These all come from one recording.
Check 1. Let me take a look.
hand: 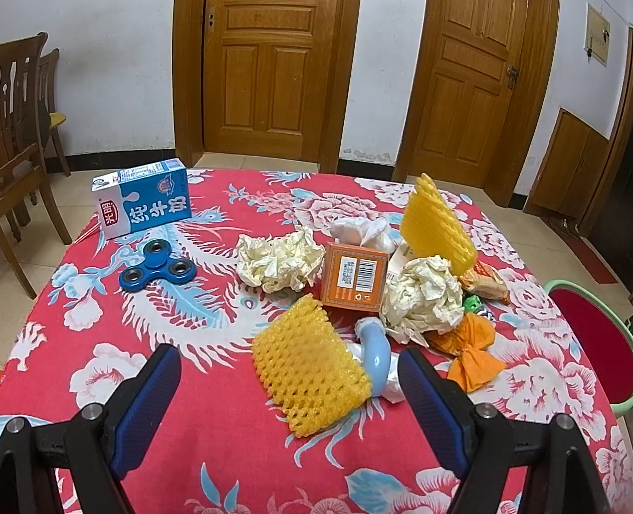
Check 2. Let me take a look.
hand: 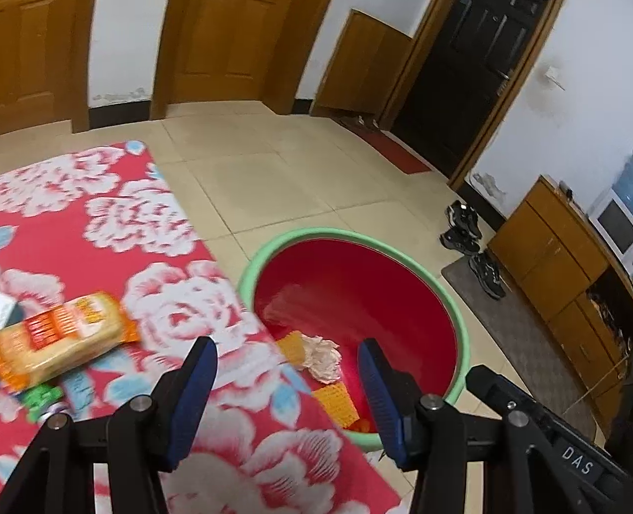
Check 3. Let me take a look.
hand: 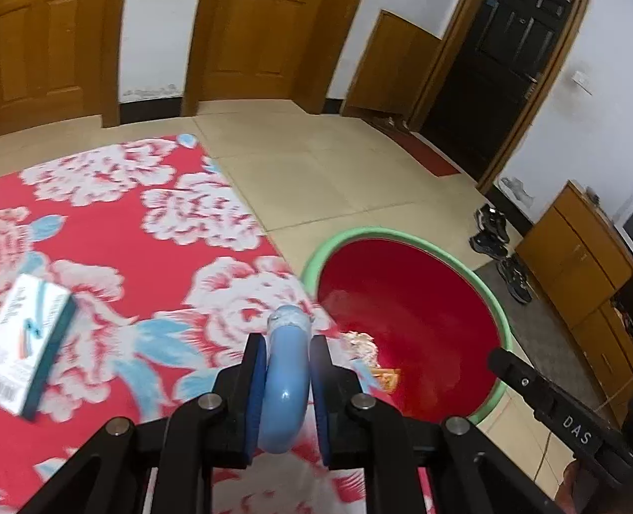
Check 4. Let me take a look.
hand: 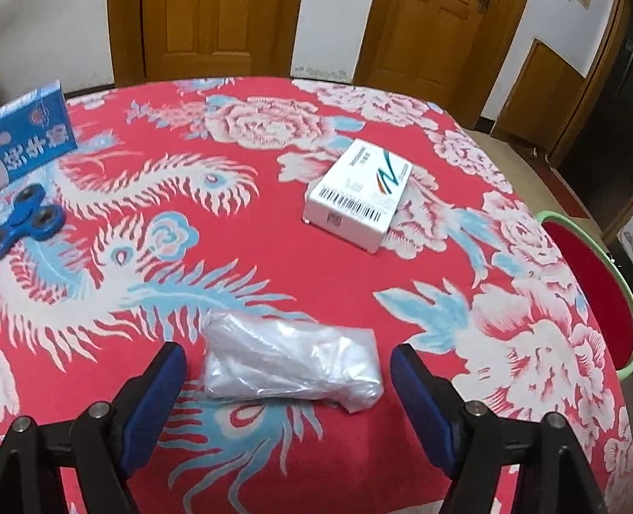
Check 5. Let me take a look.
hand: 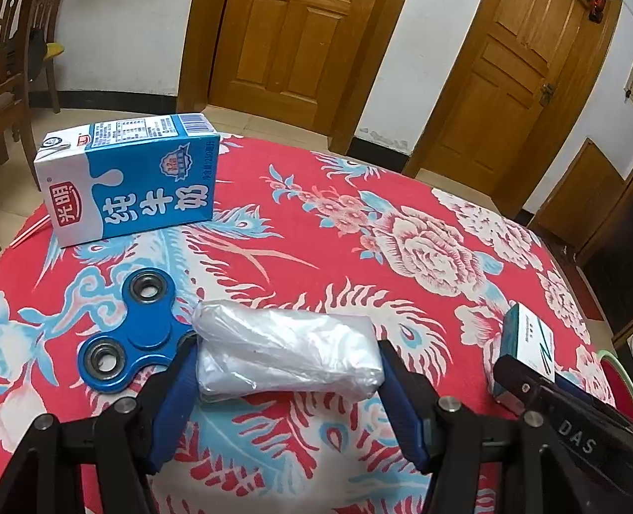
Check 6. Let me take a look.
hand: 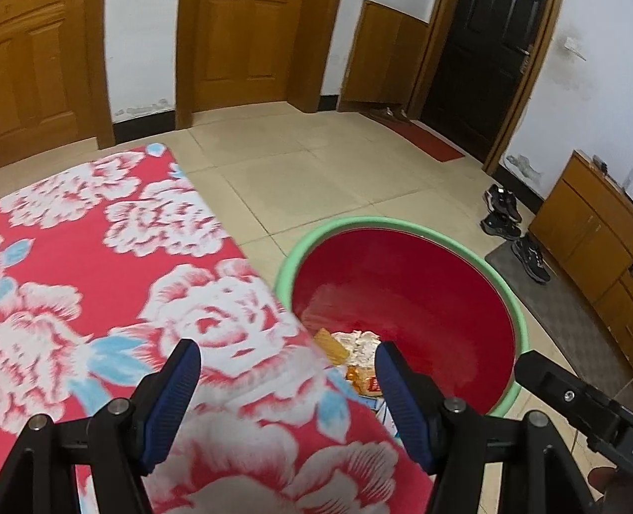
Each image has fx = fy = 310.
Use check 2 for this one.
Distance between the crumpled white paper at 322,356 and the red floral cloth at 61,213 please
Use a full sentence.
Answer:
In the real scene, the crumpled white paper at 322,356 and the red floral cloth at 61,213 are separated by 411 mm, point to point.
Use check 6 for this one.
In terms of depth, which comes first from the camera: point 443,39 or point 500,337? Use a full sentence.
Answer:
Between point 443,39 and point 500,337, the one that comes first in depth is point 500,337.
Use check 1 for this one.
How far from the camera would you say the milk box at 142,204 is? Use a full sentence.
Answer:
Looking through the camera, the milk box at 142,204 is about 291 mm away.
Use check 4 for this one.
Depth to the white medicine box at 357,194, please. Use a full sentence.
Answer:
The white medicine box at 357,194 is at a depth of 181 mm.
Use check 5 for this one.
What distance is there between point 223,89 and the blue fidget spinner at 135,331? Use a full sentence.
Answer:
In the real scene, point 223,89 and the blue fidget spinner at 135,331 are separated by 1889 mm, point to point.
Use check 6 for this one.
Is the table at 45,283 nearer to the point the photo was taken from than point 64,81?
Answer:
yep
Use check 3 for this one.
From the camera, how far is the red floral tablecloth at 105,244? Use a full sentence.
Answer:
The red floral tablecloth at 105,244 lies at roughly 198 mm from the camera.
